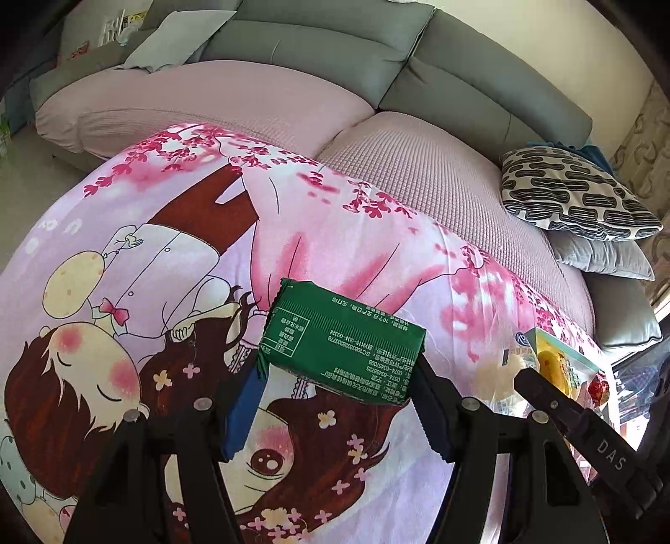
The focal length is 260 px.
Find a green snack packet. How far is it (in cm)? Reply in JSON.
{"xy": [352, 348], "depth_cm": 10.3}
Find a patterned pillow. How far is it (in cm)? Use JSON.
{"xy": [531, 182], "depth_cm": 37.8}
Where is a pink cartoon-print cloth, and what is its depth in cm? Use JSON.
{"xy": [157, 267], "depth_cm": 15.4}
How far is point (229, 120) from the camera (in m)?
0.34
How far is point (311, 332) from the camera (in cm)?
10.5
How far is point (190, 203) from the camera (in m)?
0.19
